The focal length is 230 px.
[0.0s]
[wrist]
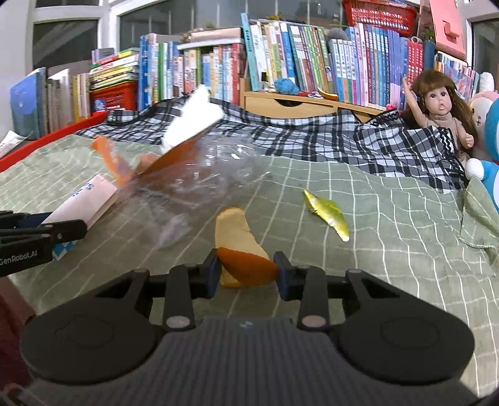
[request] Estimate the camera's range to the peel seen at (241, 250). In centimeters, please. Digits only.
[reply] 12.2
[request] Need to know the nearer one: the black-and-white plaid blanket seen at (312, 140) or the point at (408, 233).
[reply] point at (408, 233)
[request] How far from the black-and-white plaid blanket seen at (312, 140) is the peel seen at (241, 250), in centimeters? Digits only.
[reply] 40.3
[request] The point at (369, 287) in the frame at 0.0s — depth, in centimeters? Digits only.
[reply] 7.5
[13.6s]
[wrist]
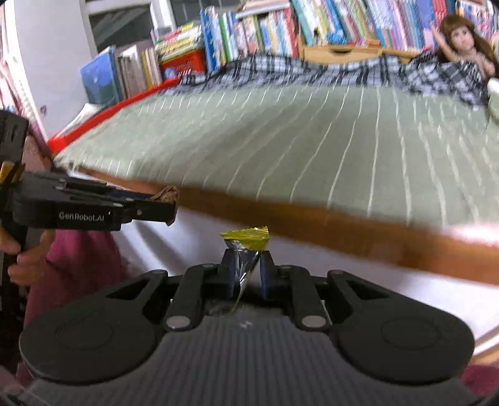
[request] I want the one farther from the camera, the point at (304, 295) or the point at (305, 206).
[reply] point at (305, 206)
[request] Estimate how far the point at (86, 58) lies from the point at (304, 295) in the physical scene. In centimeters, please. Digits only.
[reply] 107.3
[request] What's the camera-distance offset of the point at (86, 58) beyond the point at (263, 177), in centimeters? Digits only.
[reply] 44.6
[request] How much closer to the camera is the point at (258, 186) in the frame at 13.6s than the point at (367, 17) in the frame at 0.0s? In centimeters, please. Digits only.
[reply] 22.5
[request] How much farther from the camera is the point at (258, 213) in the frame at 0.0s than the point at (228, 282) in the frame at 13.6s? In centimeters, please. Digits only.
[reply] 16.0
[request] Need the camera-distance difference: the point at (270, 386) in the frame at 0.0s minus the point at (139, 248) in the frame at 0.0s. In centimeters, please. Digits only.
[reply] -15.9
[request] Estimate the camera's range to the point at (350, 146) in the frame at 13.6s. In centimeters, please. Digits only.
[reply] 21.4
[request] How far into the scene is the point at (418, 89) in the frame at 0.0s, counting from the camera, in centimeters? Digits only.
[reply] 36.5
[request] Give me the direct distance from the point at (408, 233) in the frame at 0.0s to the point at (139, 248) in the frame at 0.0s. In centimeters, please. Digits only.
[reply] 27.6
